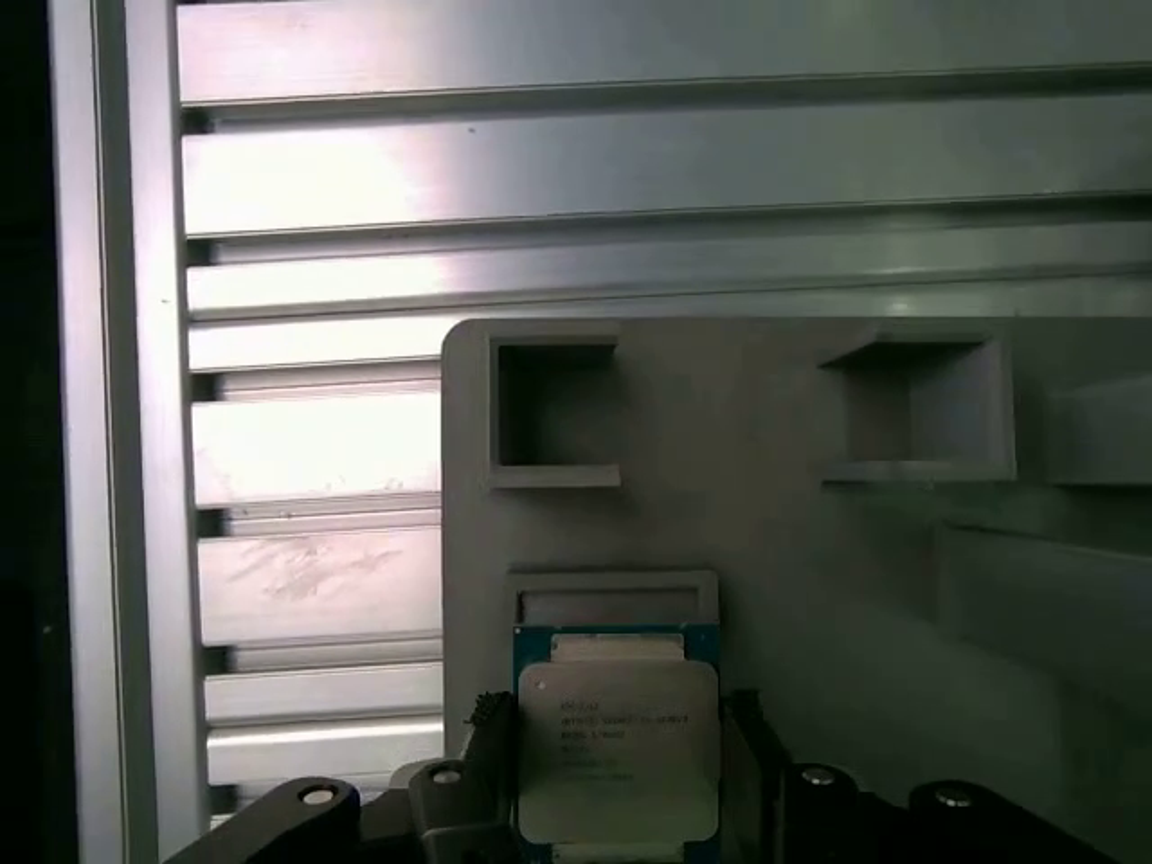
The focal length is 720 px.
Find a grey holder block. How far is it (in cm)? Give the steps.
Pixel: (926, 395)
Edges: (843, 406), (1012, 406)
Size in the image = 1012 − 843 = 169 px
Real size ≈ 4.6 cm
Depth = focal length × real size / size in the image = 720 × 4.6 / 169 = 19.6 cm
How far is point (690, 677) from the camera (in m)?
0.15
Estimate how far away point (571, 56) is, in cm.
21.4
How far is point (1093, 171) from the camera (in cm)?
21.7
